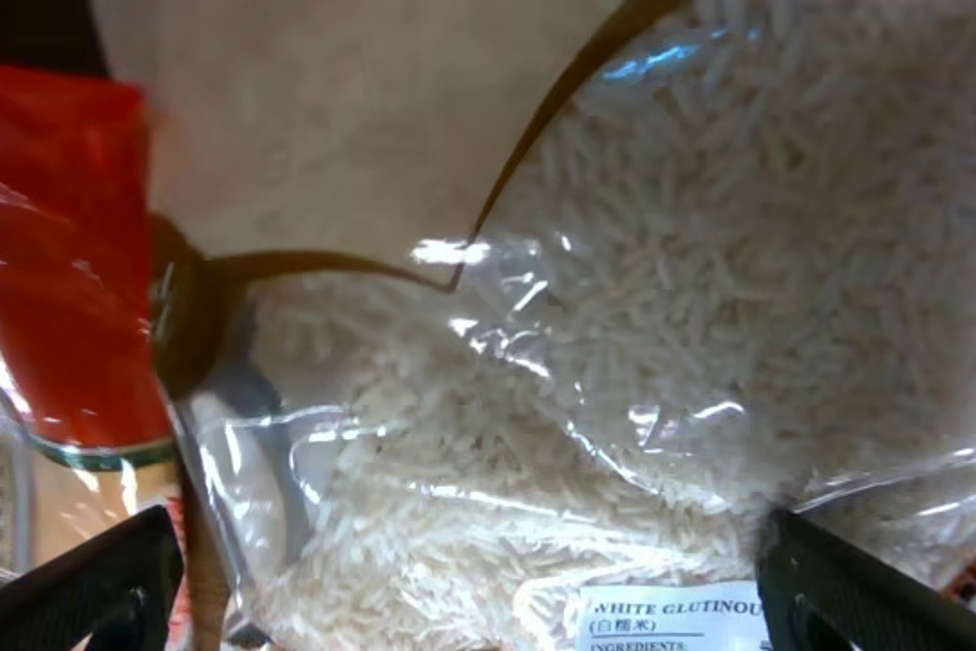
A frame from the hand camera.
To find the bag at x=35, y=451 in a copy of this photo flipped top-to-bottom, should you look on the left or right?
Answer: Left
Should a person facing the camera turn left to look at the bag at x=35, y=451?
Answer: No
